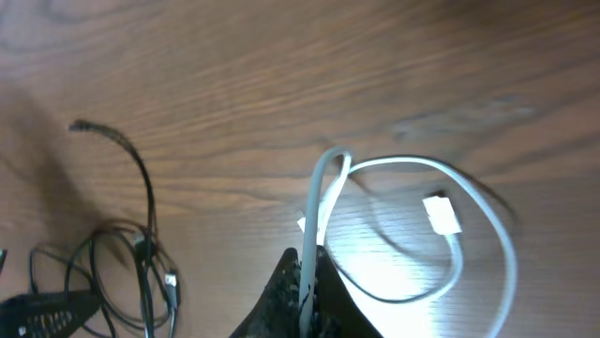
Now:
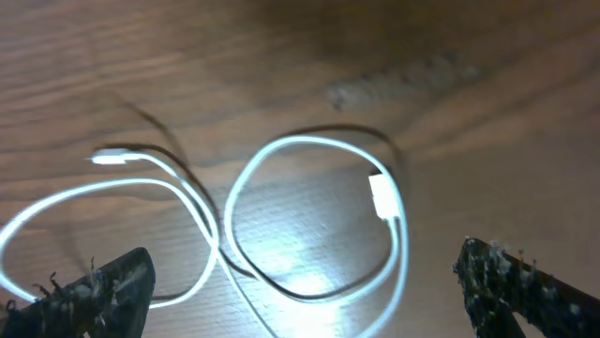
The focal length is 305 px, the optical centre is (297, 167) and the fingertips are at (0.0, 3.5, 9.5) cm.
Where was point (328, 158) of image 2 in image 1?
[390, 180]
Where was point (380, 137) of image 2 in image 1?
[443, 162]
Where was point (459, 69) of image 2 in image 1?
[514, 109]
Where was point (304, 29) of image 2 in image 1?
[375, 79]
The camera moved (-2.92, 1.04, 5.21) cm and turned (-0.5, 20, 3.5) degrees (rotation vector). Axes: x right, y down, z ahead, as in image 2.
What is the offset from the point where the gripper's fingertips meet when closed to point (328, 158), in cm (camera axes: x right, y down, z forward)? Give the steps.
Same point in image 1: (390, 180)
Lens distortion: small
Corrected for the turn = (390, 180) rotated by (0.5, -20, -3.5) degrees = (281, 175)
Disparity in x = 281 - 328 = -47 px
Pixels from centre = 281 - 297 = -16 px
Depth = (focal length * move right - pixels from centre * move ahead) / disparity = (305 * (-2.92) - (-16) * 5.21) / (-47) = (-890.6 - (-83.36)) / (-47) = -807.24 / (-47) = 17.2 cm
Right of the camera = (x - centre x) * depth / focal length = (328 - 297) * 17.2 / 305 = 1.7 cm
Down from the camera = (y - centre y) * depth / focal length = (158 - 167) * 17.2 / 305 = -0.5 cm
From the fingertips = (right, down, depth) - fingertips = (1.7, -0.5, 17.2) - (0.0, 3.5, 9.5) = (1.7, -4.0, 7.7) cm
Between the fingers? no
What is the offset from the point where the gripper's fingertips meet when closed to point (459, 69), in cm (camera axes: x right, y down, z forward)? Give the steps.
Same point in image 1: (514, 109)
Lens distortion: small
Corrected for the turn = (514, 109) rotated by (0.5, -20, -3.5) degrees = (378, 107)
Disparity in x = 378 - 459 = -81 px
Pixels from centre = 378 - 297 = 81 px
Depth = (focal length * move right - pixels from centre * move ahead) / disparity = (305 * (-2.92) - 81 * 5.21) / (-81) = (-890.6 - 422.01) / (-81) = -1312.61 / (-81) = 16.2 cm
Right of the camera = (x - centre x) * depth / focal length = (459 - 297) * 16.2 / 305 = 8.6 cm
Down from the camera = (y - centre y) * depth / focal length = (69 - 167) * 16.2 / 305 = -5.2 cm
From the fingertips = (right, down, depth) - fingertips = (8.6, -5.2, 16.2) - (0.0, 3.5, 9.5) = (8.6, -8.7, 6.7) cm
Between the fingers? no
